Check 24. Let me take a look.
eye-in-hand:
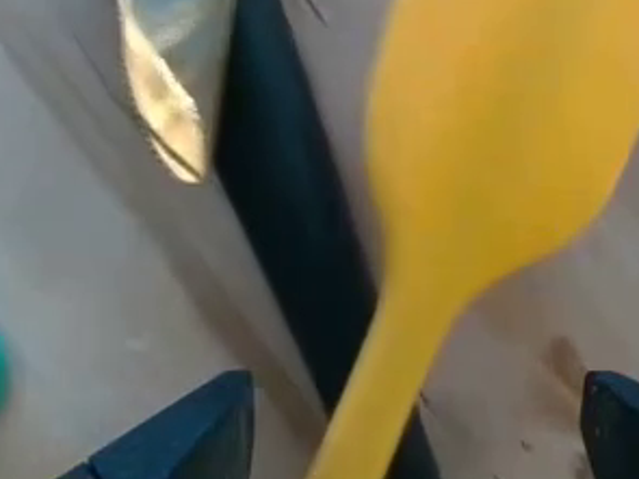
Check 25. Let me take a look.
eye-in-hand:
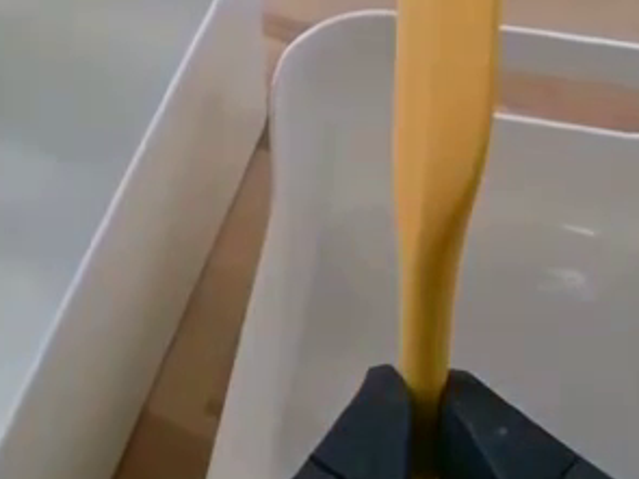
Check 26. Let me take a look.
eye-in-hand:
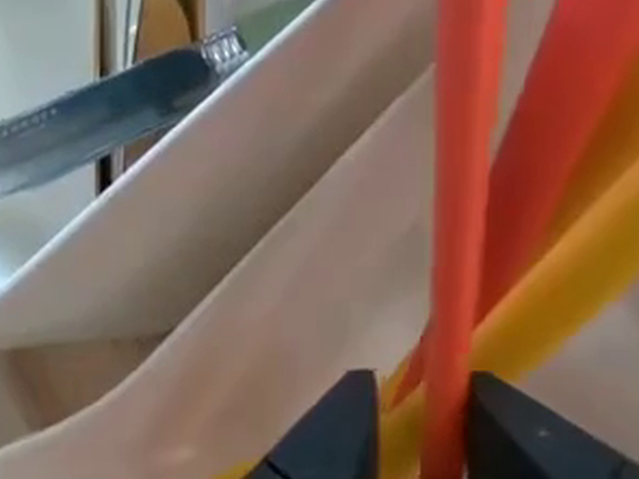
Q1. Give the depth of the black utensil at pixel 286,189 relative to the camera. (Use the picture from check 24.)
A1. 12.3 centimeters

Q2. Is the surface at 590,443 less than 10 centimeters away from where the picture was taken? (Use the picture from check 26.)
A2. yes

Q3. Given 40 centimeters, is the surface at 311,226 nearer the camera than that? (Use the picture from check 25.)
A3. yes

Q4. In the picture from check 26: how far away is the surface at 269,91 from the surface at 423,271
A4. 6.8 centimeters

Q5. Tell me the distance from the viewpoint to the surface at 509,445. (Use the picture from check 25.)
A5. 7.5 centimeters

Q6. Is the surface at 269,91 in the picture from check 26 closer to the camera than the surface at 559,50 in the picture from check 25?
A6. yes

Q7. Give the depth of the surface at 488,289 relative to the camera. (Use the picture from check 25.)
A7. 22.3 centimeters

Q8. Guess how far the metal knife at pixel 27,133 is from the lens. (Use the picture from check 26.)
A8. 17.2 centimeters

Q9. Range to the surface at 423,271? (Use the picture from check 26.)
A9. 17.0 centimeters

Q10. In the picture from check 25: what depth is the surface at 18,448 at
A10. 14.3 centimeters

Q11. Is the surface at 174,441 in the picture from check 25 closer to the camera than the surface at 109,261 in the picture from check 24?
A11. no

